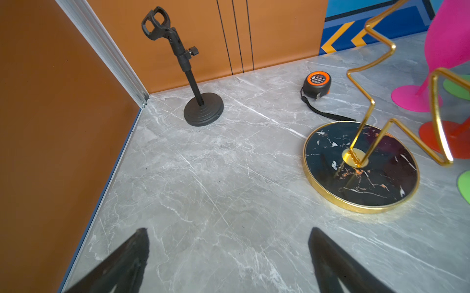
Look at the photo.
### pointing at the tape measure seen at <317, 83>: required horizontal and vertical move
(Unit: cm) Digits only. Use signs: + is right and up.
+19.4, +3.5

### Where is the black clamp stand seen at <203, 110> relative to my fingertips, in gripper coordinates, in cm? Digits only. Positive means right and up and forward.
-6.9, -3.1, +35.1

